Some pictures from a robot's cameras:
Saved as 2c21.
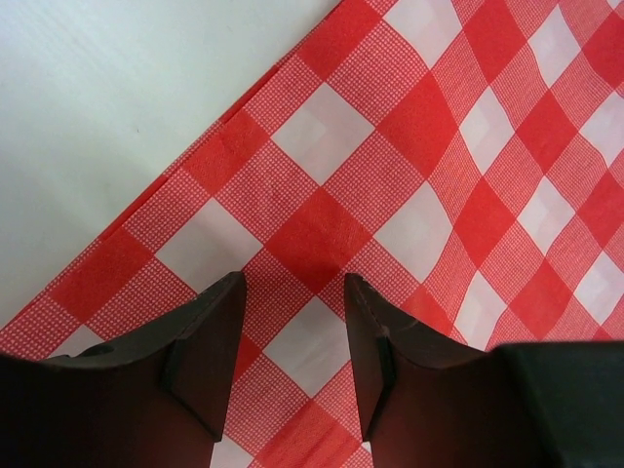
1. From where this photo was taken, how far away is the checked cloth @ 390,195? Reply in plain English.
Approximately 15 centimetres.
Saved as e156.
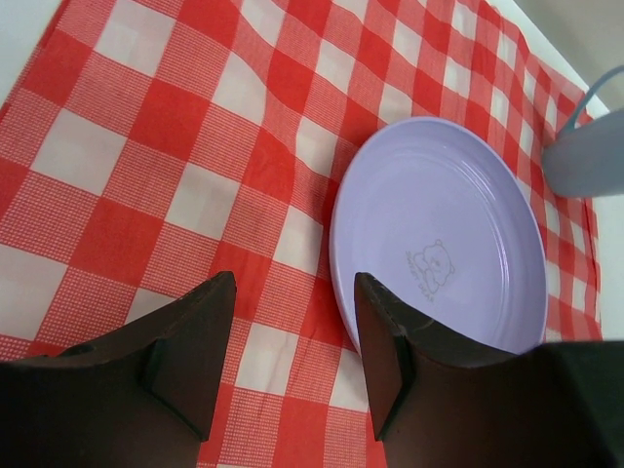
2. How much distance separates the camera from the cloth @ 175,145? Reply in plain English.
Roughly 19 centimetres.
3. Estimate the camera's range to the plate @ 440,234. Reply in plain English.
It's 28 centimetres away.
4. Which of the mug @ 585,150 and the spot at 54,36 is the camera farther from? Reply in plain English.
The mug @ 585,150 lies farther out.
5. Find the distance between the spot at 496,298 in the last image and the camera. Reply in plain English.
Around 30 centimetres.
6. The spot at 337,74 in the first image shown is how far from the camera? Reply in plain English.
15 centimetres from the camera.
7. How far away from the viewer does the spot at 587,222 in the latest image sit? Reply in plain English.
Maybe 43 centimetres.
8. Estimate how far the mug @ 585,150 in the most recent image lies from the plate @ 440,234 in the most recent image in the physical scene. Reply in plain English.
About 20 centimetres.
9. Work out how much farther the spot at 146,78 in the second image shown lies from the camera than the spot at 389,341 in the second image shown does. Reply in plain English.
The spot at 146,78 in the second image shown is 9 centimetres farther back.
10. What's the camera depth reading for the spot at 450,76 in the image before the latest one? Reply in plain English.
17 centimetres or so.
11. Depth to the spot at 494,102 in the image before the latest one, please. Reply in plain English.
18 centimetres, roughly.
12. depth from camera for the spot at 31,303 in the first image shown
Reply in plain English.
Roughly 13 centimetres from the viewpoint.
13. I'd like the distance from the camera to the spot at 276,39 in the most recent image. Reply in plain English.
23 centimetres or so.
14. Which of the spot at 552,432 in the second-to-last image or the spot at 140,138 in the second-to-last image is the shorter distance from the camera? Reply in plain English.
That would be the spot at 552,432 in the second-to-last image.
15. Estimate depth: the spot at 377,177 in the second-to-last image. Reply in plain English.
Estimated at 15 centimetres.
